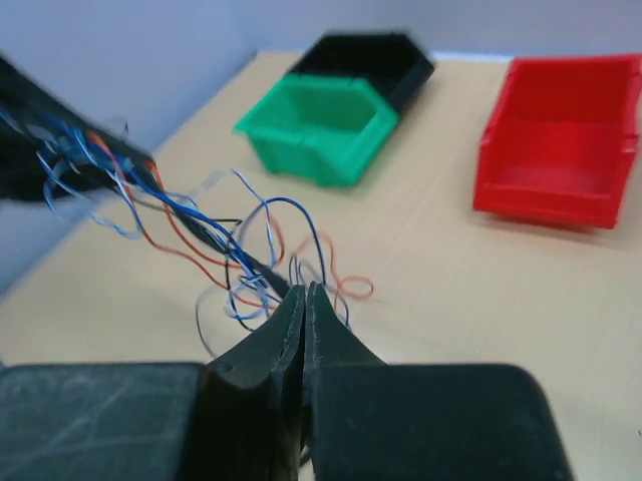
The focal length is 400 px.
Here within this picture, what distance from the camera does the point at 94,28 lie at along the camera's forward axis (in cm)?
63.8

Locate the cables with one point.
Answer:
(206, 225)

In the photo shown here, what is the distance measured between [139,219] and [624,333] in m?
0.590

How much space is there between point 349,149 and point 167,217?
0.283m

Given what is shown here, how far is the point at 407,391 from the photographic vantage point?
0.032 meters

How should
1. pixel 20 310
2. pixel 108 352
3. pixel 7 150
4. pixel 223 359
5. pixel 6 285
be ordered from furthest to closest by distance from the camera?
pixel 6 285
pixel 20 310
pixel 108 352
pixel 7 150
pixel 223 359

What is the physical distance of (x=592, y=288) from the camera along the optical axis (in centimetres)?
33.2

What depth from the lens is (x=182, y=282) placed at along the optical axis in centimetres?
48.5

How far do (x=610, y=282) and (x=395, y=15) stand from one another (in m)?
0.492

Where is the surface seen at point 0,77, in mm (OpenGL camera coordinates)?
(-162, 83, -197)

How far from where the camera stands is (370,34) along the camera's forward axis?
55.7 centimetres

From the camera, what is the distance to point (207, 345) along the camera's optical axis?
0.418 metres

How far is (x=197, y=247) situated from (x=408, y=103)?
0.345 meters

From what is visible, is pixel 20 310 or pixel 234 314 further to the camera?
pixel 20 310

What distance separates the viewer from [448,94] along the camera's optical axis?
1.781ft

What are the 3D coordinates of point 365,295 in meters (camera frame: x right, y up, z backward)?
(0.042, -0.052, -0.396)

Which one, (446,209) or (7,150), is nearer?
(7,150)

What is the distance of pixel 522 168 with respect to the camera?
42.6cm
